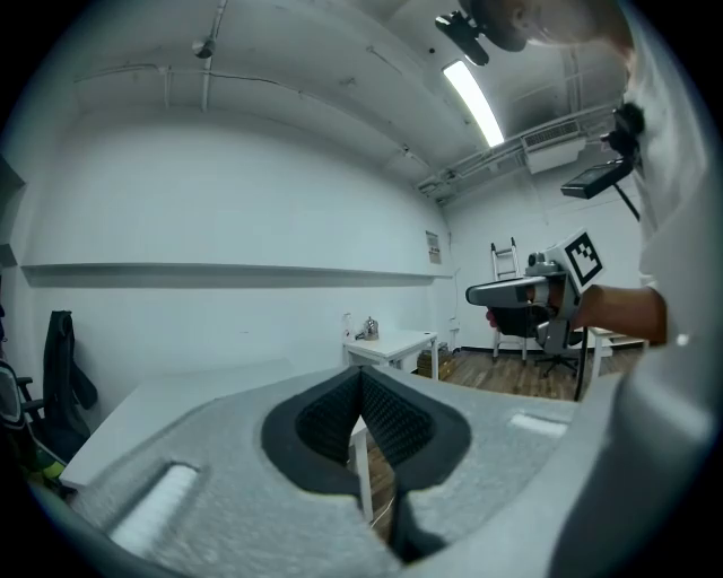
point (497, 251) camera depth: 236 centimetres
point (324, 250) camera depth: 146 centimetres
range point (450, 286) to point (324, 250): 249 centimetres
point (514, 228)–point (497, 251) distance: 48 centimetres
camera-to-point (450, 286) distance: 296 centimetres
